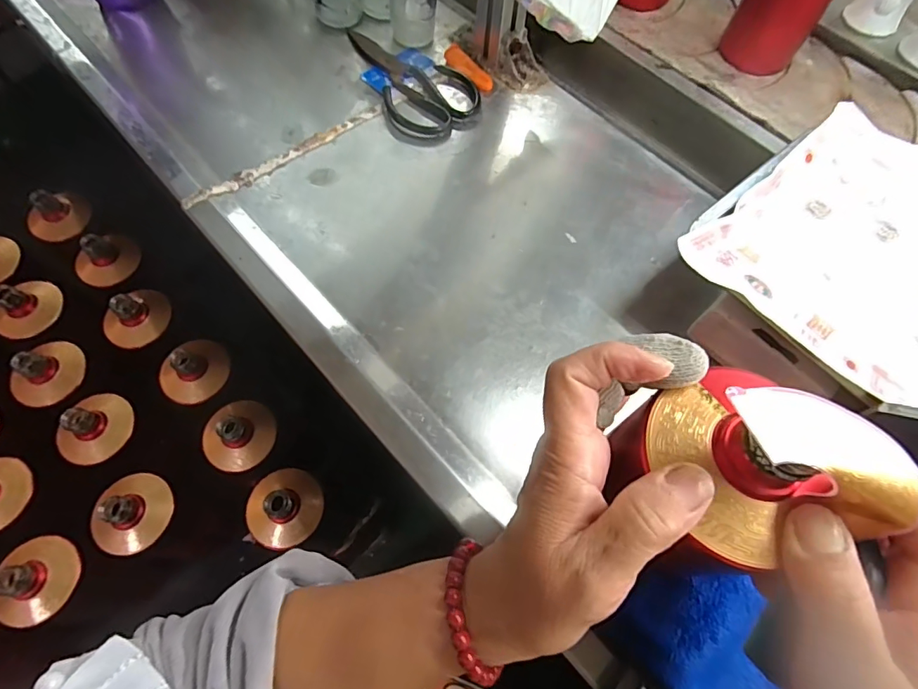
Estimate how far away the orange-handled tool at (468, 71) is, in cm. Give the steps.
Edge pixels: (446, 49), (492, 92)
Actual size across the line of sight: about 7.3 cm
Apparent size = sqrt((492 - 446)^2 + (92 - 49)^2) = 63 px
Focal length: about 480 px
Depth = focal length * actual size / apparent size = 480 * 7.3 / 63 = 55.6 cm
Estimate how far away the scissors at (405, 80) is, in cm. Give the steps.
Edge pixels: (352, 45), (480, 96)
Actual size across the line of sight: about 16.0 cm
Apparent size = sqrt((480 - 352)^2 + (96 - 45)^2) = 138 px
Depth = focal length * actual size / apparent size = 480 * 16.0 / 138 = 55.7 cm
